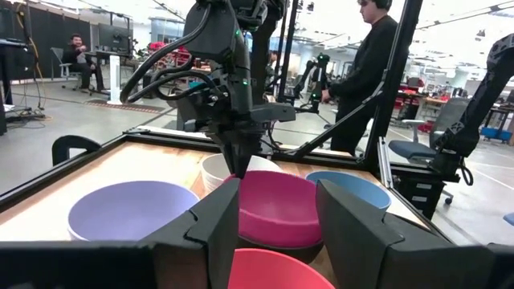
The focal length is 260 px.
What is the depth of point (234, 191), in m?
0.09
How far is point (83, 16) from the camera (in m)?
4.47
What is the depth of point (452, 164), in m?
0.77
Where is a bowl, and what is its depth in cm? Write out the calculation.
Pixel: (356, 185)
Edges: (317, 171), (390, 201)
Span in the image = √((390 − 317)² + (201 − 171)²) = 79 px
Actual span ≈ 14.7 cm
Depth = focal length × actual span ÷ span in the image = 260 × 14.7 ÷ 79 = 48.4 cm
